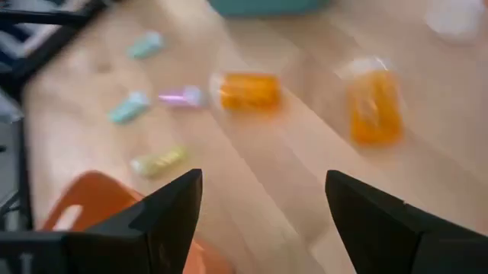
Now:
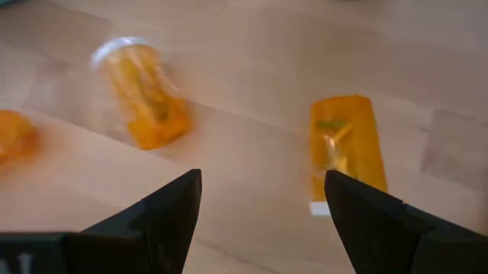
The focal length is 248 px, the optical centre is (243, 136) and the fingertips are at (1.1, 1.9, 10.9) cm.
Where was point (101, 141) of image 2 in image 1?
[317, 121]
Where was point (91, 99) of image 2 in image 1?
[321, 89]
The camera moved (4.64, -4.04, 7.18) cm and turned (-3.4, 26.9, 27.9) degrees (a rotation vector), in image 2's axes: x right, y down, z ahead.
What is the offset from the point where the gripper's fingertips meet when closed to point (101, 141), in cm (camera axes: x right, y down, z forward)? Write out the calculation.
Same point in image 1: (317, 121)
Lens distortion: small
Corrected for the turn = (317, 121) rotated by (3.4, -26.9, -27.9) degrees = (183, 102)
Shift in x = 183 - 101 = 82 px
Pixels from centre = 183 - 243 = -60 px
Depth = (focal length * move right - pixels from centre * move ahead) / shift = (248 * 4.64 - (-60) * 7.18) / 82 = (1150.72 - (-430.8)) / 82 = 1581.52 / 82 = 19.3 cm
Right of the camera = (x - centre x) * depth / focal length = (101 - 243) * 19.3 / 248 = -11.1 cm
Down from the camera = (y - centre y) * depth / focal length = (141 - 136) * 19.3 / 248 = 0.4 cm
From the fingertips = (right, down, depth) - fingertips = (-11.1, 0.4, 19.3) - (1.1, 1.9, 10.9) = (-12.2, -1.5, 8.4) cm
Between the fingers? no
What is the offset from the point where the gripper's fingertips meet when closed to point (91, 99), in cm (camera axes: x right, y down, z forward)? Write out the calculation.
Same point in image 1: (321, 89)
Lens distortion: small
Corrected for the turn = (321, 89) rotated by (3.4, -26.9, -27.9) degrees = (172, 71)
Shift in x = 172 - 91 = 81 px
Pixels from centre = 172 - 243 = -71 px
Depth = (focal length * move right - pixels from centre * move ahead) / shift = (248 * 4.64 - (-71) * 7.18) / 81 = (1150.72 - (-509.78)) / 81 = 1660.5 / 81 = 20.5 cm
Right of the camera = (x - centre x) * depth / focal length = (91 - 243) * 20.5 / 248 = -12.6 cm
Down from the camera = (y - centre y) * depth / focal length = (99 - 136) * 20.5 / 248 = -3.1 cm
From the fingertips = (right, down, depth) - fingertips = (-12.6, -3.1, 20.5) - (1.1, 1.9, 10.9) = (-13.7, -5.0, 9.6) cm
Between the fingers? no
